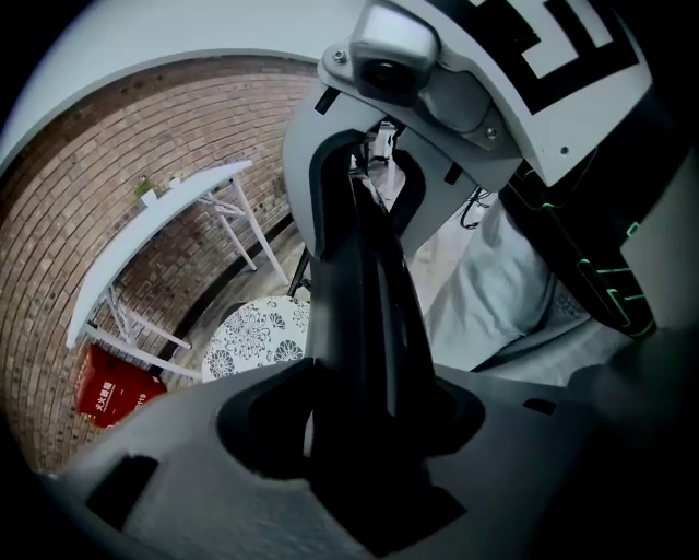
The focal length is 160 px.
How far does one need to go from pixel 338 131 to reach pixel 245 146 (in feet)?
4.372

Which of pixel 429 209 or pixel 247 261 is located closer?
pixel 429 209

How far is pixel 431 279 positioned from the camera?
1.016m

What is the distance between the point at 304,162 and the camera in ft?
0.279

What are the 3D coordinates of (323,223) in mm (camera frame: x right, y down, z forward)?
(-19, -40, 116)

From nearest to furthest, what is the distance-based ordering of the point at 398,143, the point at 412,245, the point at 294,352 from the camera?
the point at 398,143
the point at 412,245
the point at 294,352

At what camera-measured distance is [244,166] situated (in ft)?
1.443

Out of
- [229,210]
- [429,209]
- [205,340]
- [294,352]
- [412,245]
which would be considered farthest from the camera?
[205,340]

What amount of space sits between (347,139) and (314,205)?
1.84 inches

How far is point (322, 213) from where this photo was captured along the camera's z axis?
0.111 metres

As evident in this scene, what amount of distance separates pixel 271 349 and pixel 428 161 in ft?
1.564

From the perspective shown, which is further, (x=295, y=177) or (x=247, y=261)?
(x=247, y=261)

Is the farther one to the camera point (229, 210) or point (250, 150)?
point (250, 150)

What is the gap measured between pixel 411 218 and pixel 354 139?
56 mm

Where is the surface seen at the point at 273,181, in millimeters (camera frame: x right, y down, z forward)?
(-625, -806, 1171)

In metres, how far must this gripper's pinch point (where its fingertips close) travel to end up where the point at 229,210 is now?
0.922

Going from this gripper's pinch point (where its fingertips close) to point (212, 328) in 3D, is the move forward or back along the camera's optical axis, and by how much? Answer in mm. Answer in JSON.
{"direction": "forward", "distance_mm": 755}

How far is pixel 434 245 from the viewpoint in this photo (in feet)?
3.978

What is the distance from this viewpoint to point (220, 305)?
0.971 meters

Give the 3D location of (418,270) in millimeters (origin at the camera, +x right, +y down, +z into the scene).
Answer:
(471, -55, 1068)

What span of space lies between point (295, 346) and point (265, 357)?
8.5cm

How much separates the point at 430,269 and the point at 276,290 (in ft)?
3.443

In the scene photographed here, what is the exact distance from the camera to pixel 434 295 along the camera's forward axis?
0.937 meters

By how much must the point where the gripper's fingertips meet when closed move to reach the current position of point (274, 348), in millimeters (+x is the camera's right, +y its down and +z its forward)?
(-206, 131, 286)

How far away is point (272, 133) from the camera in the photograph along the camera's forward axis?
0.959 metres

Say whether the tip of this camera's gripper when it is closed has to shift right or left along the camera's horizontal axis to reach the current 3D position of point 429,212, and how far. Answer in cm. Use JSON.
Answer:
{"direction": "right", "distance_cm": 4.0}

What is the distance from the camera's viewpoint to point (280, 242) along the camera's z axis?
1.350 metres
